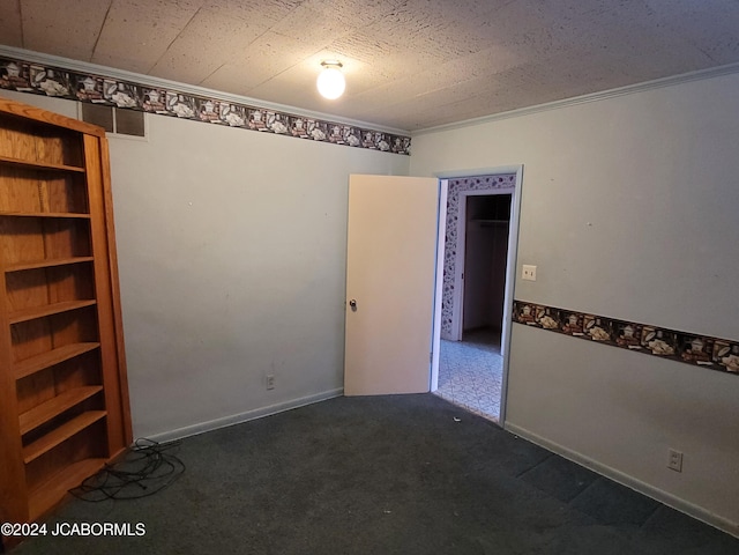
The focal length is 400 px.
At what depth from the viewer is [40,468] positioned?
2225 millimetres

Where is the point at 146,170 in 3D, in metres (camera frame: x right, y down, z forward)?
(-1.42, -0.68, 2.54)

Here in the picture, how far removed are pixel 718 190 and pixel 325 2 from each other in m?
2.12

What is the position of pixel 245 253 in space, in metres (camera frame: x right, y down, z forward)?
(-0.93, -0.18, 3.00)

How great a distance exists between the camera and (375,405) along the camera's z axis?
11.5ft

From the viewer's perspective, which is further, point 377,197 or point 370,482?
point 377,197

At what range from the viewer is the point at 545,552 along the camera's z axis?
1942 millimetres

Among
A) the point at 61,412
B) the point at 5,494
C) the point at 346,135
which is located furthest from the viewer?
the point at 346,135

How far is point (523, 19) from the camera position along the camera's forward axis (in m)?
1.61

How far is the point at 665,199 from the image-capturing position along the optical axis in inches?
88.0

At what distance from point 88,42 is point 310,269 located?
1.97 m

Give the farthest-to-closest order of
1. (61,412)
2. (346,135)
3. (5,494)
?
(346,135), (61,412), (5,494)

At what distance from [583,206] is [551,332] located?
0.88m

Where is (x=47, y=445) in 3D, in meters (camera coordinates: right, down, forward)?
(-1.68, 0.88, 2.09)

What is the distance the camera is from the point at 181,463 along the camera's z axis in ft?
8.46

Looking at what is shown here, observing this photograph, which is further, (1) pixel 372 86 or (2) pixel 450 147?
(2) pixel 450 147

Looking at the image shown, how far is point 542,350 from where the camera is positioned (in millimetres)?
2869

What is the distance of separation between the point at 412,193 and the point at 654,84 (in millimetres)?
1806

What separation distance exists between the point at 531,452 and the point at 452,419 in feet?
2.18

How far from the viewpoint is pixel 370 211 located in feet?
11.4

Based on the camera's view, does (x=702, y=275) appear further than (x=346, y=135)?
No

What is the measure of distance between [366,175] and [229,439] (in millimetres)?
2355

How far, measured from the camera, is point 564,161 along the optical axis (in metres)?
2.68
